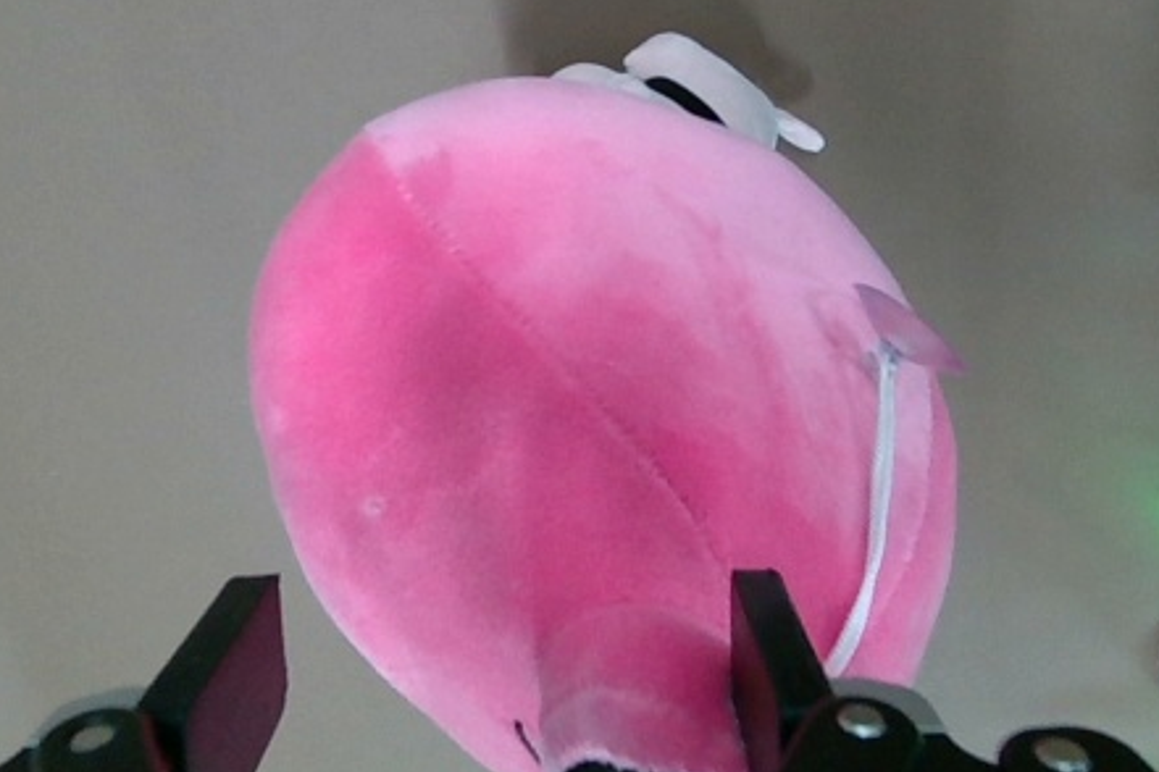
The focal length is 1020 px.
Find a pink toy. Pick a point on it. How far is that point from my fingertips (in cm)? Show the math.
Where the fingertips would meet: at (504, 610), depth ≈ 16.4 cm
Pink toy: at (584, 366), depth ≈ 17.7 cm
Ahead = object depth - fingertip depth = 17.7 - 16.4 = 1.3 cm
Right of the fingertips ≈ 1.3 cm
Down from the fingertips ≈ -3.8 cm
Straight-line distance = √(ahead² + right² + down²) = √(1.3² + 1.3² + (-3.8)²) = 4.2 cm
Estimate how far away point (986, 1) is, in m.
0.550
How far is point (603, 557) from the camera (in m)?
0.165
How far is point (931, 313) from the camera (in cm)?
63.9
